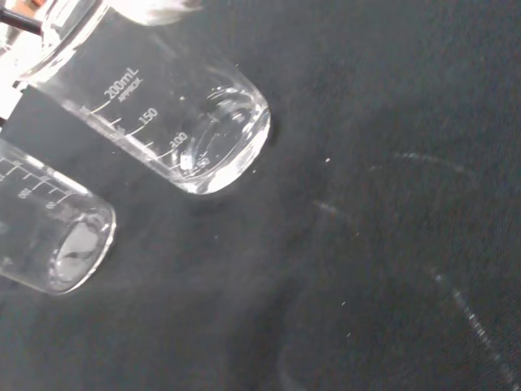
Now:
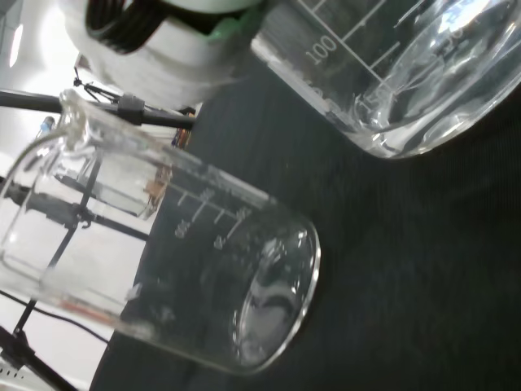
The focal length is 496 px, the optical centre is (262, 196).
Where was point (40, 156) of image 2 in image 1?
out of view
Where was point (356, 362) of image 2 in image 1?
[113, 299]
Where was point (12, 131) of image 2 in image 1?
out of view
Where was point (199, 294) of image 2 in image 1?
[30, 242]
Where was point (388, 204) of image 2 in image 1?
[155, 214]
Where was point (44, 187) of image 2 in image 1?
out of view
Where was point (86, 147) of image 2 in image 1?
out of view
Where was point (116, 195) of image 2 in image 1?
out of view
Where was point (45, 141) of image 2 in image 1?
out of view
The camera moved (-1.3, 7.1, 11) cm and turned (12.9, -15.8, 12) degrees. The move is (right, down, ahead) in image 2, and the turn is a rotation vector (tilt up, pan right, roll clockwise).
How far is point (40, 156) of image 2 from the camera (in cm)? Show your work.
In image 1: out of view, so can't triangulate
Depth by eye: about 13.4 cm
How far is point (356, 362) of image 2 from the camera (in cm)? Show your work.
In image 1: (113, 299)
Lens distortion: small
Without the rotation = (113, 299) rotated by (-12.9, 15.8, -12) degrees = (285, 433)
Shift in x = 285 - 356 = -71 px
Pixels from centre = 285 - 262 = 23 px
Depth = (focal length * move right - pixels from centre * move ahead) / shift = (496 * (-1.3) - 23 * 11) / (-71) = (-644.8 - 253) / (-71) = -897.8 / (-71) = 12.6 cm
